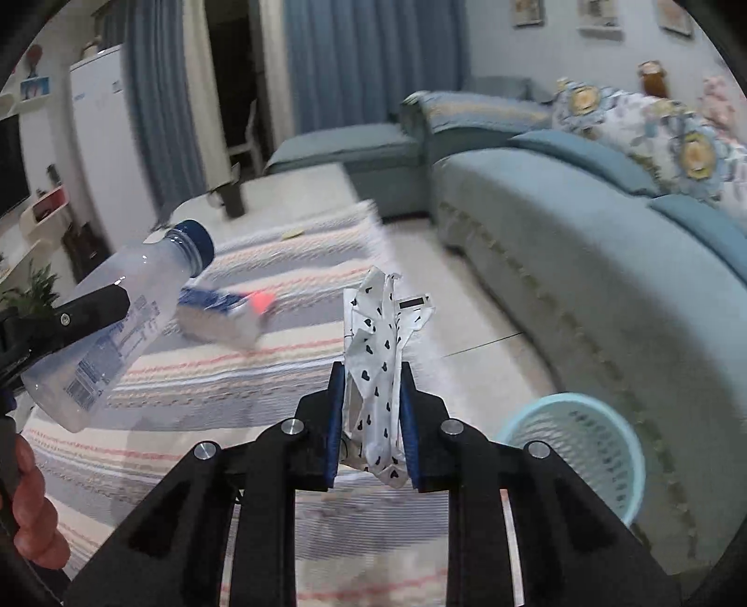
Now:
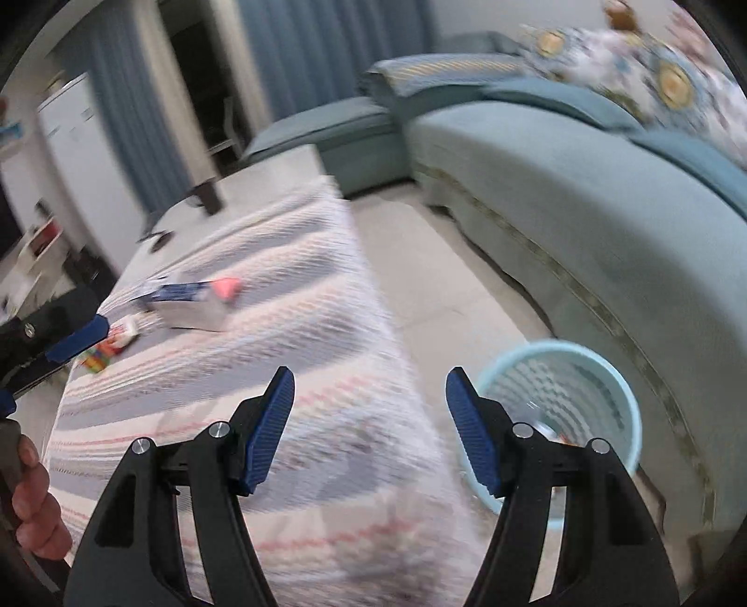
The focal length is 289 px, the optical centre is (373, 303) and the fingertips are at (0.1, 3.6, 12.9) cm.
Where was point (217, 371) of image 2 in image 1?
[245, 396]
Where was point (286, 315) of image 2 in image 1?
[324, 346]
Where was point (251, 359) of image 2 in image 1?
[285, 389]
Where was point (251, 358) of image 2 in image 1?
[285, 388]
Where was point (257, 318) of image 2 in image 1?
[290, 343]
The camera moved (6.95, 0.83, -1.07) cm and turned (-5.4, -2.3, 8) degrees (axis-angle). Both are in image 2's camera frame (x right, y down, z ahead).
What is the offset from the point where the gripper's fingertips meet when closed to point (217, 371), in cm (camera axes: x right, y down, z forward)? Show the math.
Same point in image 1: (245, 396)
Lens distortion: too large to triangulate
Depth by eye ≈ 28.6 cm
Right of the camera ≈ -17.6 cm
Down from the camera ≈ 7.8 cm
From the fingertips = (right, down, depth) - fingertips = (-17.6, 7.8, 28.6) - (0.1, 3.6, 12.9) = (-17.7, 4.2, 15.7) cm
Between the fingers? no
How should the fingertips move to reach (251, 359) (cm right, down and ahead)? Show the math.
Same point in image 1: (285, 389)
Lens distortion: too large to triangulate
Depth by eye ≈ 28.8 cm
Right of the camera ≈ -13.1 cm
Down from the camera ≈ 6.1 cm
From the fingertips = (right, down, depth) - fingertips = (-13.1, 6.1, 28.8) - (0.1, 3.6, 12.9) = (-13.2, 2.5, 15.9) cm
Between the fingers? no
